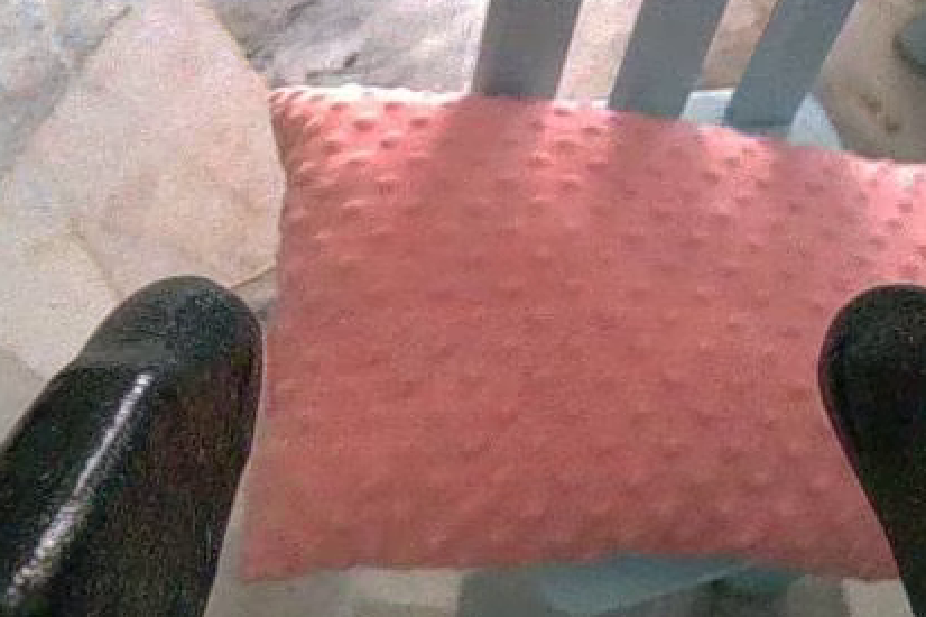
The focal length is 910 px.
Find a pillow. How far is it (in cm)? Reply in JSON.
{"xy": [662, 342], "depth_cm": 39.1}
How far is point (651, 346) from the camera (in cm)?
38.9
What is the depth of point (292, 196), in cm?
42.9
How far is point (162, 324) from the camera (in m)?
0.09
